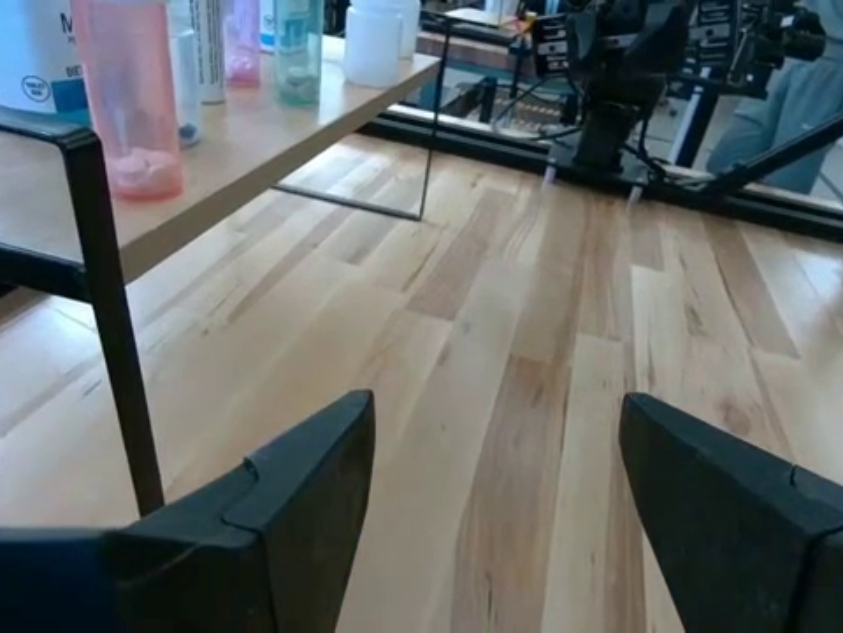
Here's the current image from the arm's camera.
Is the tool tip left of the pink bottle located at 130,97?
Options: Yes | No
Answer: No
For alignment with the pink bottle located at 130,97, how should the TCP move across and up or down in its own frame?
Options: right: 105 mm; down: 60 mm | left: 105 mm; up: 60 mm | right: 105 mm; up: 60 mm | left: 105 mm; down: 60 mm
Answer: left: 105 mm; up: 60 mm
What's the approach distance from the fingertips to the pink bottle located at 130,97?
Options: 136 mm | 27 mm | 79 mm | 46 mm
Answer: 79 mm
